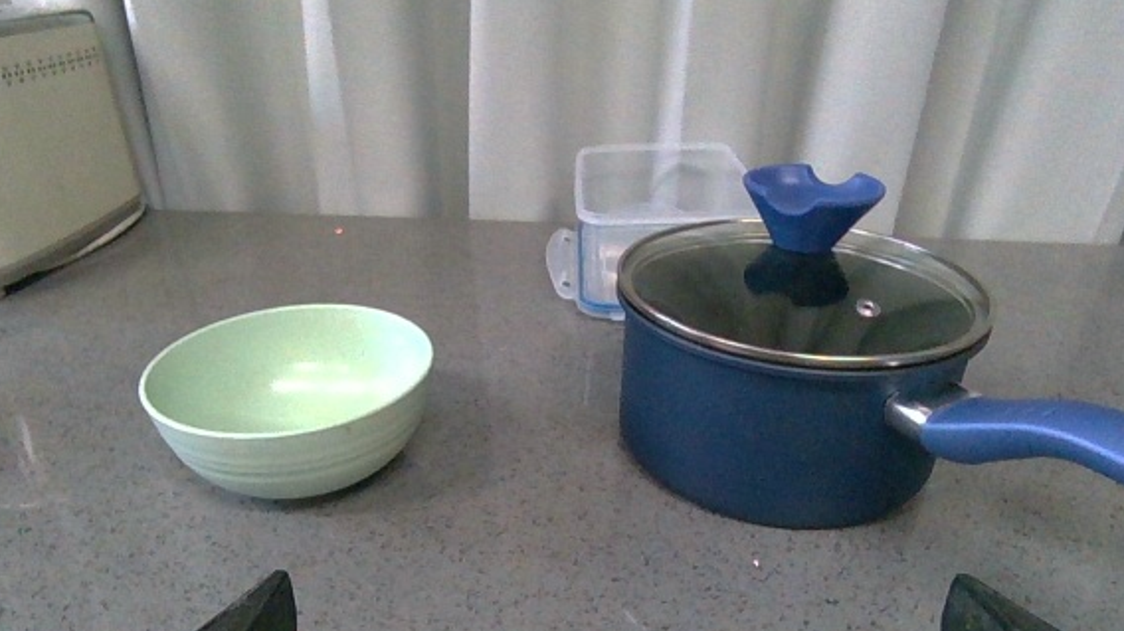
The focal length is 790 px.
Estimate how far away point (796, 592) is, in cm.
31.8
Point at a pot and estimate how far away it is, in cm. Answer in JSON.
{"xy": [812, 362], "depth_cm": 30.1}
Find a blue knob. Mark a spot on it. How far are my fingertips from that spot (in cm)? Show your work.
Where the fingertips would meet: pixel (601, 594), depth ≈ 10.0 cm
Blue knob: pixel (808, 214), depth ≈ 33.0 cm
Ahead = object depth - fingertip depth = 33.0 - 10.0 = 23.0 cm
Right of the fingertips ≈ 10.5 cm
Down from the fingertips ≈ -10.8 cm
Distance = √(ahead² + right² + down²) = √(23.0² + 10.5² + (-10.8)²) = 27.5 cm
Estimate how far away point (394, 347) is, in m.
0.41
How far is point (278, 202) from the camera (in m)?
0.78
